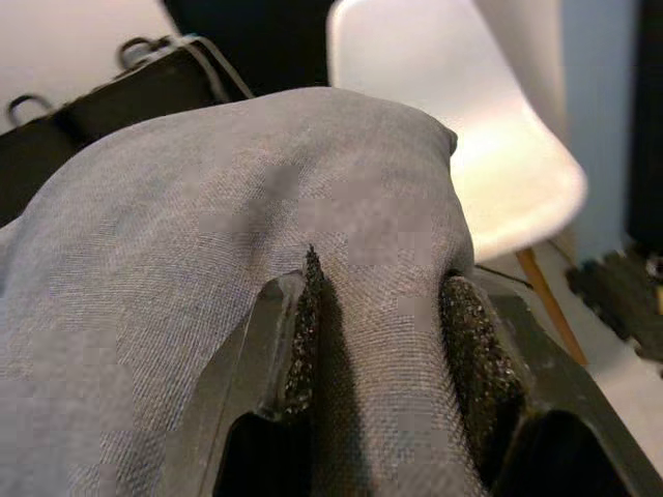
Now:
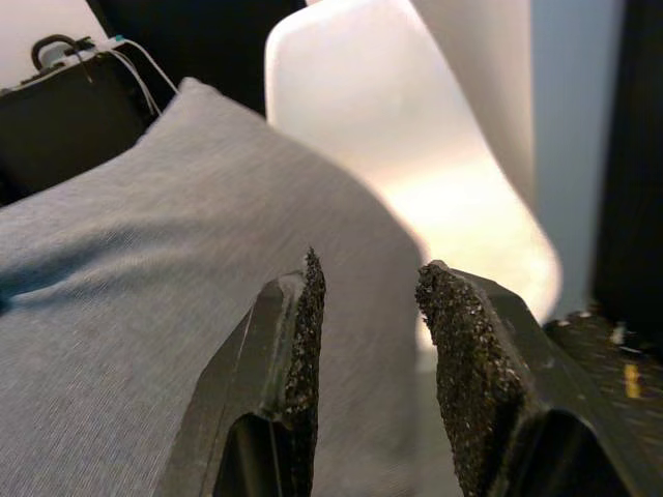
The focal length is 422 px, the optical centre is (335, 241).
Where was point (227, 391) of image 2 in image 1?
on the gripper
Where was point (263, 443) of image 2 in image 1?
on the gripper
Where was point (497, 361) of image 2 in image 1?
on the gripper
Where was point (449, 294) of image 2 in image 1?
on the gripper
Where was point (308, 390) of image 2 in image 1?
on the gripper
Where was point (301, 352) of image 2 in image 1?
on the gripper
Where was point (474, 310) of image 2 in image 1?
on the gripper
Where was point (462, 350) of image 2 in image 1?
on the gripper
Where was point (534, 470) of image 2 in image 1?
on the gripper
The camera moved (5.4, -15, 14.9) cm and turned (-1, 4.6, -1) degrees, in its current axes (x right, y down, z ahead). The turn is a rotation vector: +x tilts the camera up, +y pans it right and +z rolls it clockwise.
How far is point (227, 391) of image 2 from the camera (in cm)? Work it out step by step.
Same point in image 1: it moves with the camera, so can't triangulate
Estimated depth ~ 6.6 cm
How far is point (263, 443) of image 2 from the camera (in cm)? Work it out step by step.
Same point in image 1: it moves with the camera, so can't triangulate
Estimated depth ~ 6.2 cm
